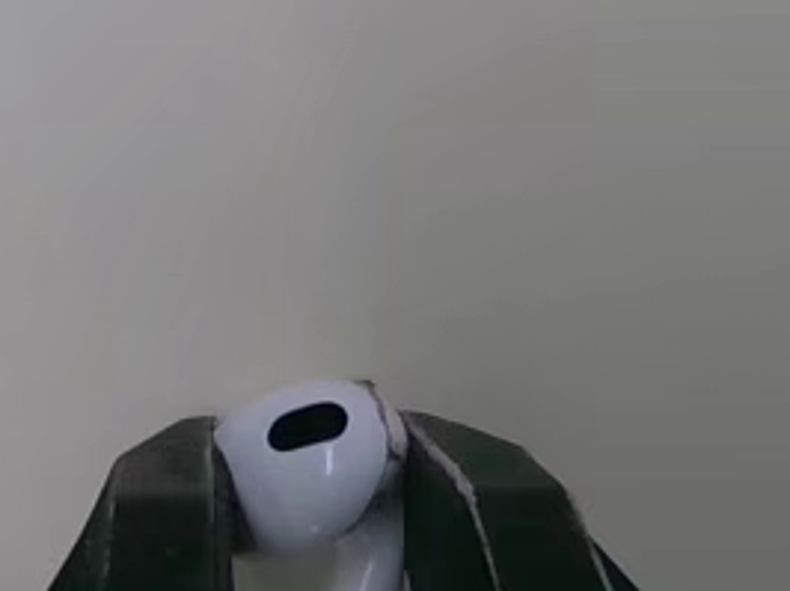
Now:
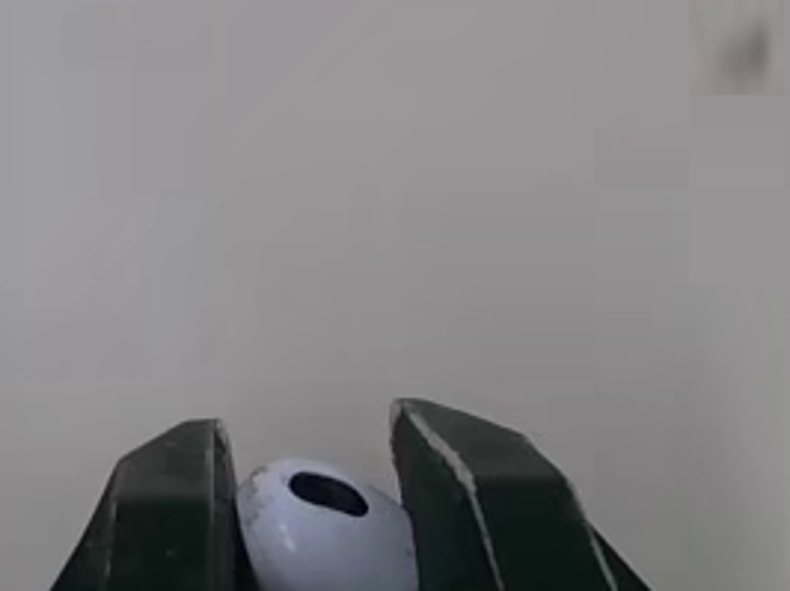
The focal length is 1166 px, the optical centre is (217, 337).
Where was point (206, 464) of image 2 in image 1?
on the gripper
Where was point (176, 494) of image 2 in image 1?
on the gripper
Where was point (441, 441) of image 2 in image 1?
on the gripper
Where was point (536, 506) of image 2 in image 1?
on the gripper
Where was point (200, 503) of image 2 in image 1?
on the gripper
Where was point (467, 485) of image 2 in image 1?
on the gripper
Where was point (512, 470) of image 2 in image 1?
on the gripper
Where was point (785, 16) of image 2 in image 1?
out of view
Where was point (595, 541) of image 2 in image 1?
on the gripper
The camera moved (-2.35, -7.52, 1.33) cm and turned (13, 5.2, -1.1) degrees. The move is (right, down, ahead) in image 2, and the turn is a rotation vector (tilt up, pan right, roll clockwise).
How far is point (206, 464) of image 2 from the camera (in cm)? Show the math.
In image 1: it moves with the camera, so can't triangulate
Depth ~ 8.3 cm
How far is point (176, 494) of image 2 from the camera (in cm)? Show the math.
In image 1: it moves with the camera, so can't triangulate
Depth ~ 7.8 cm
